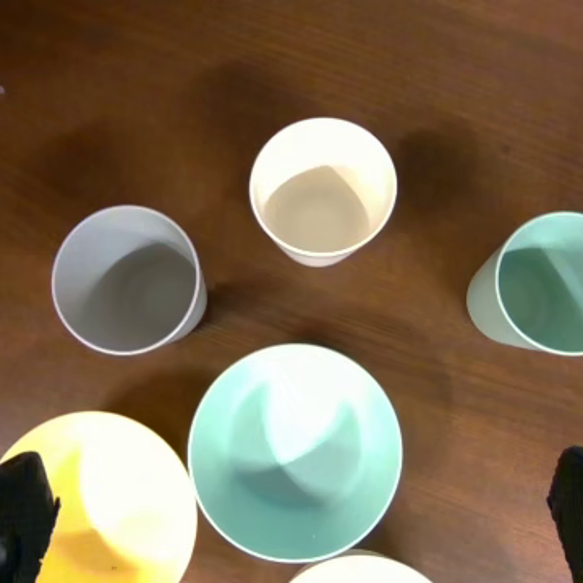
Please provide the x, y, z coordinates, in m, of the green cup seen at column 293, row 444 in a frame centered at the closed fingertips of the gripper and aligned with the camera (x forward, y left, z up).
=> (0.244, 0.008, -0.064)
